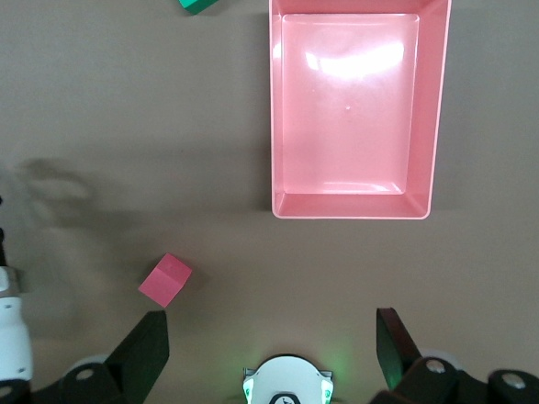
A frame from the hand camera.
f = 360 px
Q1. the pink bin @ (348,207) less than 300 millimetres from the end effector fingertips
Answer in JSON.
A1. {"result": false}

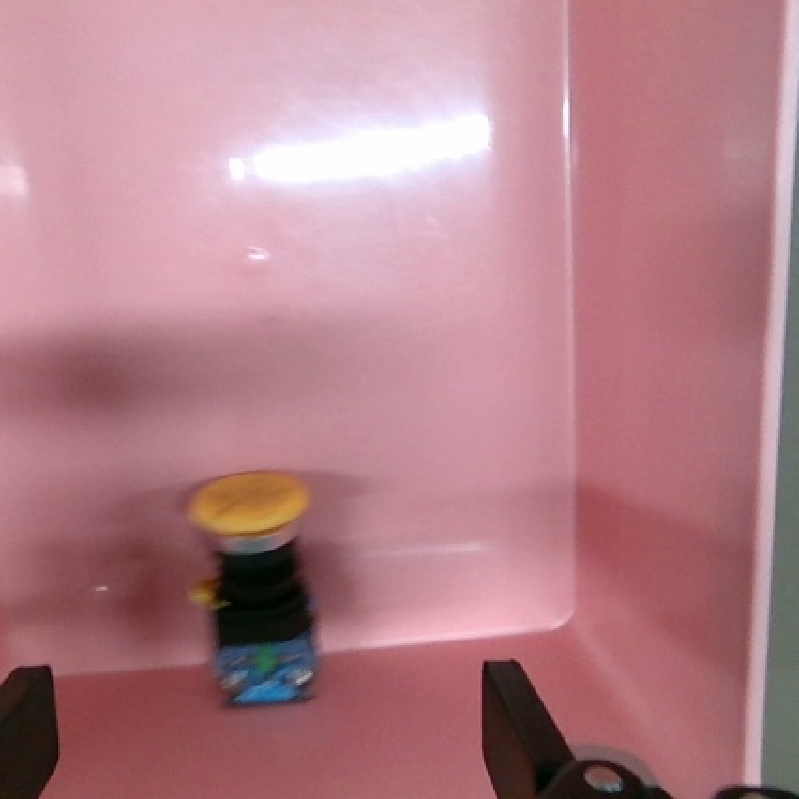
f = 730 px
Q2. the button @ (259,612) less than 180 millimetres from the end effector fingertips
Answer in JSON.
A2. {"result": true}

